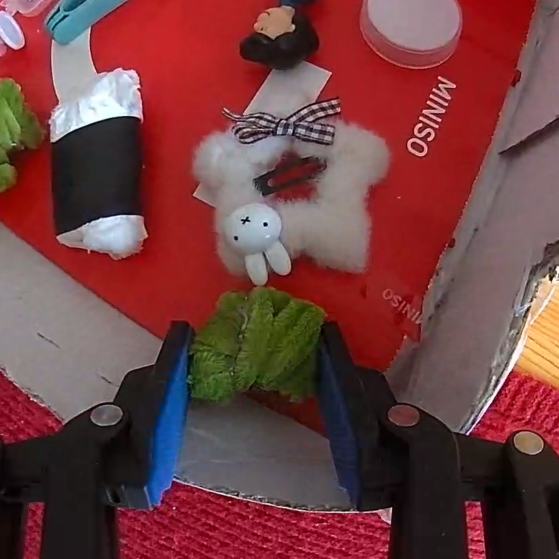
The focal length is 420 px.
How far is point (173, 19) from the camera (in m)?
0.170
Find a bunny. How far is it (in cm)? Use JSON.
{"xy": [295, 194], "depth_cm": 14.3}
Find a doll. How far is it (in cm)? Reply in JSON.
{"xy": [288, 16], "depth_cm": 14.3}
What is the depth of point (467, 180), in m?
0.137
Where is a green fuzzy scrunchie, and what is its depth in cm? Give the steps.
Pixel: (254, 342)
Opposite edges: (192, 344), (317, 344)
Size in pixels = 317 − 192 = 125 px
Actual size ≈ 3.3 cm
Depth = focal length × actual size / size in pixels = 420 × 3.3 / 125 = 11.1 cm
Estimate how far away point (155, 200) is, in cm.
16.2
